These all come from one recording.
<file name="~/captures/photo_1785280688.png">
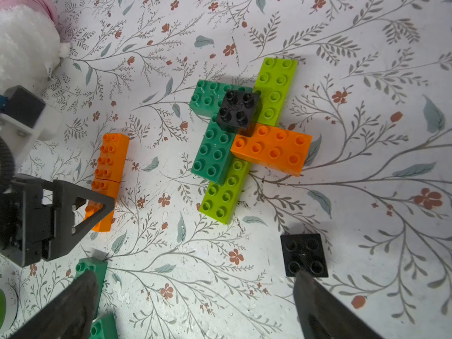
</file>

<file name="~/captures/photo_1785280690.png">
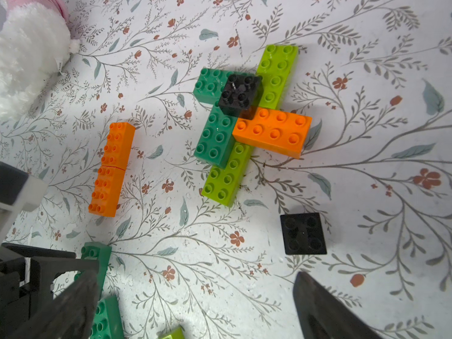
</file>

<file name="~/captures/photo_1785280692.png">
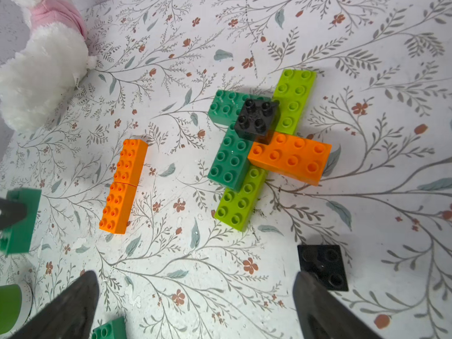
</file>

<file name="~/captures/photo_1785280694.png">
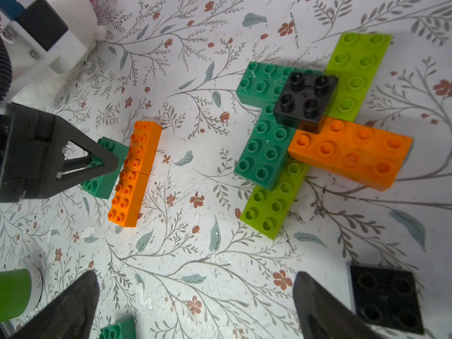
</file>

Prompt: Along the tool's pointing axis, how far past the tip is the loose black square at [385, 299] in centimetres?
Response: Looks like 1.9 cm.

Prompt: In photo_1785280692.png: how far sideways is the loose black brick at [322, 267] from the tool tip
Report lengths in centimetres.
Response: 10.1 cm to the right, more or less.

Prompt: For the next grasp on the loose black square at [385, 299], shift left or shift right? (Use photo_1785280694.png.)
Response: Should be right.

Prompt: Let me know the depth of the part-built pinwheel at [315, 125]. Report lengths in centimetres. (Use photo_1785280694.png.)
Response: 13.8 cm or so.

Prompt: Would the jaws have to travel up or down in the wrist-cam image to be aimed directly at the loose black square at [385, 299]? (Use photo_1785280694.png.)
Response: I'd say down.

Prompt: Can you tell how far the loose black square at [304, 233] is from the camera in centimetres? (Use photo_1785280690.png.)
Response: Depth: 17.6 cm.

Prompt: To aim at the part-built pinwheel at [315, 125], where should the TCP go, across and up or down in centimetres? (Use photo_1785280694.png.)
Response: Correction is 7.9 cm to the right and 5.0 cm up.

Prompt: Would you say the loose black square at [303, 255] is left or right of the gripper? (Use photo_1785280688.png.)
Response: The loose black square at [303, 255]? right.

